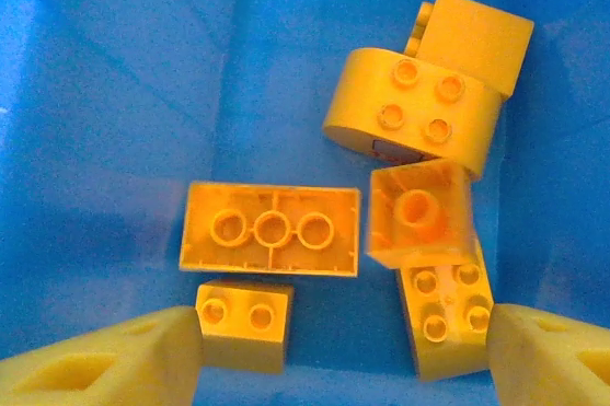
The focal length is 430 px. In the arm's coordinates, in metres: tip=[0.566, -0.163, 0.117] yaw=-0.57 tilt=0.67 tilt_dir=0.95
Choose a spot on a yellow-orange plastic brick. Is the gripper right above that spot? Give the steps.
Yellow-orange plastic brick: pixel (242, 228)
Spot straight below the gripper: (333, 296)
Error right in the picture ≈ -0.033 m
Error up in the picture ≈ 0.026 m
Picture right, in the arm's axes = (cos(yaw), sin(yaw)) = (cos(-0.57), sin(-0.57)) = (0.842, -0.540)
Picture up, in the arm's axes = (-sin(yaw), cos(yaw)) = (0.540, 0.842)
Move = error right × picture right + error up × picture up = -0.033 × (0.842, -0.540) + 0.026 × (0.540, 0.842) = (-0.014, 0.040) m
Target = tip + move = (0.566, -0.163) + (-0.014, 0.040) = (0.552, -0.123) m
Distance to move = √((-0.014)² + 0.040²) = 0.042 m
Lined up (within 0.02 m)? 0.042 ≥ 0.02, so no
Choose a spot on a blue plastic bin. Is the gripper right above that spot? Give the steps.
Blue plastic bin: pixel (174, 36)
Spot straight below the gripper: (333, 296)
Error right in the picture ≈ -0.053 m
Error up in the picture ≈ 0.087 m
Picture right, in the arm's axes = (cos(yaw), sin(yaw)) = (cos(-0.57), sin(-0.57)) = (0.842, -0.540)
Picture up, in the arm's axes = (-sin(yaw), cos(yaw)) = (0.540, 0.842)
Move = error right × picture right + error up × picture up = -0.053 × (0.842, -0.540) + 0.087 × (0.540, 0.842) = (0.002, 0.102) m
Target = tip + move = (0.566, -0.163) + (0.002, 0.102) = (0.568, -0.061) m
Distance to move = √(0.002² + 0.102²) = 0.102 m
Lined up (within 0.02 m)? 0.102 ≥ 0.02, so no
